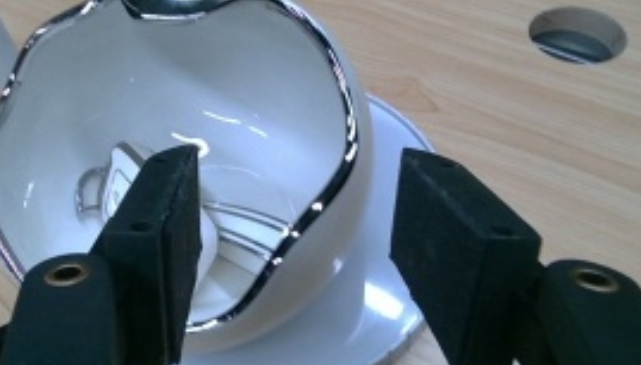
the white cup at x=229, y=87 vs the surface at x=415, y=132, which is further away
the surface at x=415, y=132
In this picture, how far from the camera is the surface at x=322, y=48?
16.1 cm
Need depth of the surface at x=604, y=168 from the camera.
25.8 cm
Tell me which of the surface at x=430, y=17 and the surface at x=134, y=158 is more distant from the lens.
the surface at x=430, y=17
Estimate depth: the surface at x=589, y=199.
24.9 cm
